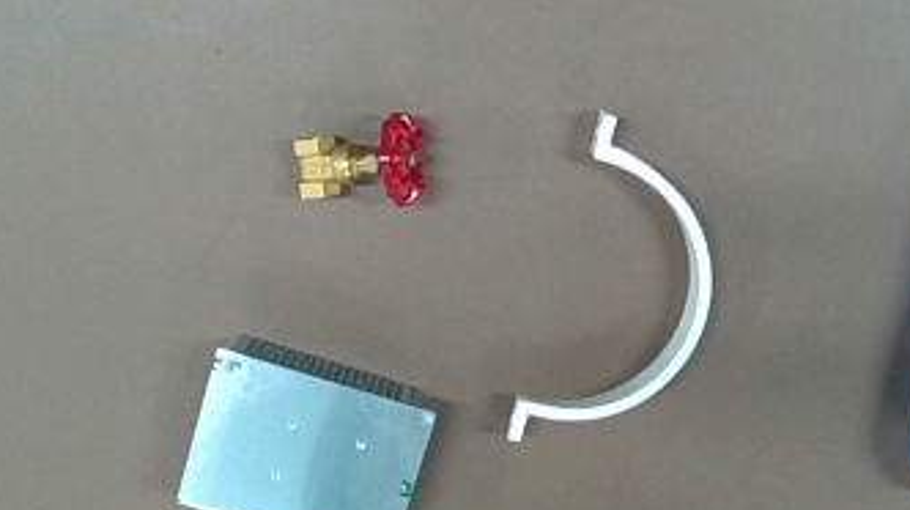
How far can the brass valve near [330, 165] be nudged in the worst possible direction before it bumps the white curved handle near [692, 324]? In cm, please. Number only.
8.9
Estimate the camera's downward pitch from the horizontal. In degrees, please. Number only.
79
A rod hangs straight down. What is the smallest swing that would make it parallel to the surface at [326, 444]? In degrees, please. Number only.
89
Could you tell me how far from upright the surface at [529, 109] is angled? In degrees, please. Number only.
90
